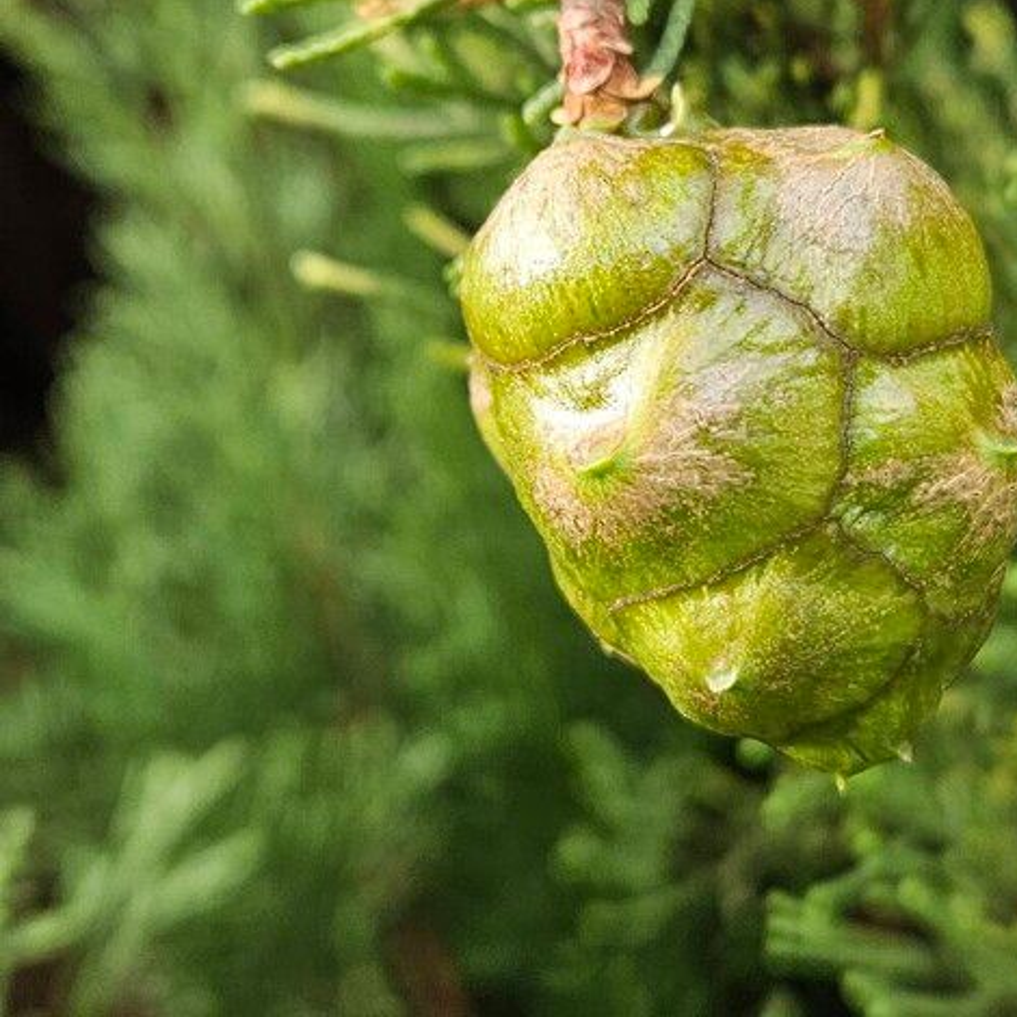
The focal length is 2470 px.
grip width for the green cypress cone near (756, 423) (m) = 0.023
